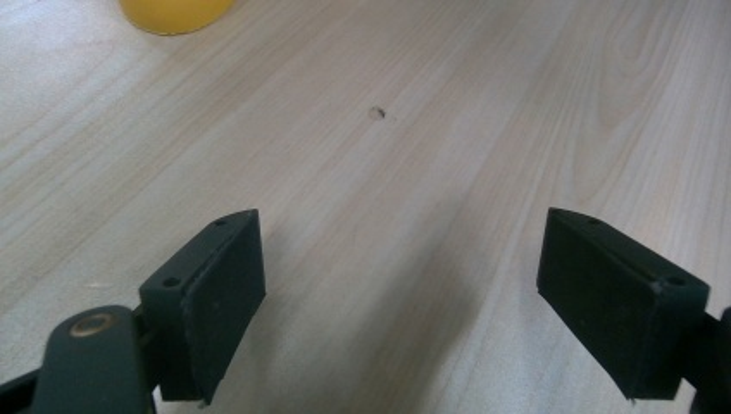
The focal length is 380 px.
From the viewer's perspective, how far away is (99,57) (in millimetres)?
125

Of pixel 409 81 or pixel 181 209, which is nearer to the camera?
pixel 181 209

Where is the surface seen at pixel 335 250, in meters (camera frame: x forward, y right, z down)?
(0.114, -0.009, 0.013)

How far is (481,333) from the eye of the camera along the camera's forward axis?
113 millimetres

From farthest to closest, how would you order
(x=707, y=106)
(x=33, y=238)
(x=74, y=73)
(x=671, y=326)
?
(x=707, y=106) → (x=74, y=73) → (x=33, y=238) → (x=671, y=326)

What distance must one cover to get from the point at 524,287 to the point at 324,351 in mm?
68

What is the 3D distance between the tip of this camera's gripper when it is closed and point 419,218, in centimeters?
1.4

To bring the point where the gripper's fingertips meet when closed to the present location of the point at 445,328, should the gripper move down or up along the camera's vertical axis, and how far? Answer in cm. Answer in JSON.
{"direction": "down", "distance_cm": 2.9}

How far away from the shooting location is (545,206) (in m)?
0.138

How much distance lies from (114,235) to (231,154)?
0.040 meters

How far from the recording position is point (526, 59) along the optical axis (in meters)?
0.170

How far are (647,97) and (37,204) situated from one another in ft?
0.794

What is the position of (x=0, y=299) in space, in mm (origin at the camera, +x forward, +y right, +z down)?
(92, -90, 23)

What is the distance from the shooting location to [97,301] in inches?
3.76

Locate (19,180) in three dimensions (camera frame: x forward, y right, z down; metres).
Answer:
(0.104, -0.097, -0.008)

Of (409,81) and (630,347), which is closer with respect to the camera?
(630,347)

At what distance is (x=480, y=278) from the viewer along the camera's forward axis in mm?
120

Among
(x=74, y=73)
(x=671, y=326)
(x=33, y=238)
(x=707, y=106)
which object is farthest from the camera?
(x=707, y=106)

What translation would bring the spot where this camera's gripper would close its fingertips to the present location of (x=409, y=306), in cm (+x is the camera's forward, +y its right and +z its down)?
(-0.2, 0.3, 2.2)

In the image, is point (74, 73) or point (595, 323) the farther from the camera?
point (74, 73)

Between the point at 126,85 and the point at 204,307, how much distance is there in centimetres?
9.5

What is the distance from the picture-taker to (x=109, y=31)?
5.11 inches

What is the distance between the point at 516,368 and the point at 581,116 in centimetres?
11.2

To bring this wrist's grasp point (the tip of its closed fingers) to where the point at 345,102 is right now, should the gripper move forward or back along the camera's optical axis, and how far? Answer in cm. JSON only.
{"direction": "forward", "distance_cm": 2.5}

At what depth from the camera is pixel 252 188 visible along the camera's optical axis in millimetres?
117

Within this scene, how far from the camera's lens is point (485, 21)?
0.175 m

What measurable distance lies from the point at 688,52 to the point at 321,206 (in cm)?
21.9
